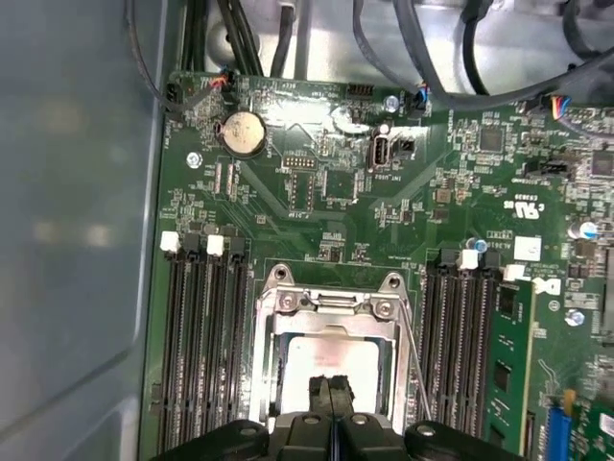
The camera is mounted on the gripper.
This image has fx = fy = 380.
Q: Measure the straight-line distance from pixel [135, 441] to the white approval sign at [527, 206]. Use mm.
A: 226 millimeters
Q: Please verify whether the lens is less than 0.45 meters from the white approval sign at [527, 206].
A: yes
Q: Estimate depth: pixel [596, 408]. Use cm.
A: 16.5 centimeters
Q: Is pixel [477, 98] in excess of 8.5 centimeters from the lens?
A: yes
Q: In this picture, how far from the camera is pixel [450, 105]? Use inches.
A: 6.8 inches
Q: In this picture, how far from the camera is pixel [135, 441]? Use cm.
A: 18.4 centimeters
